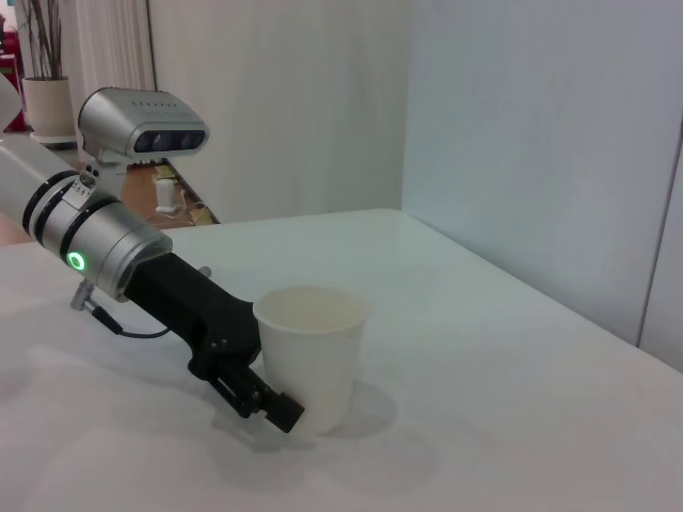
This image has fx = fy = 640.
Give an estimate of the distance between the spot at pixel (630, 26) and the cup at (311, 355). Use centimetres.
Taking depth into account, the spot at pixel (630, 26) and the cup at (311, 355) are 36.8cm apart.
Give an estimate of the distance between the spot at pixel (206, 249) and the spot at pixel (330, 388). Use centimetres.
Taking depth into account, the spot at pixel (206, 249) and the spot at pixel (330, 388) are 35.4cm apart.
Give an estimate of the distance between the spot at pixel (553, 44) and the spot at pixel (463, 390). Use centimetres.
Taking depth into account, the spot at pixel (553, 44) and the spot at pixel (463, 390) are 32.6cm apart.
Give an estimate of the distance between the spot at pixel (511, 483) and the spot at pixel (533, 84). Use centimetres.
Taking depth into account, the spot at pixel (511, 483) and the spot at pixel (533, 84) are 38.2cm apart.
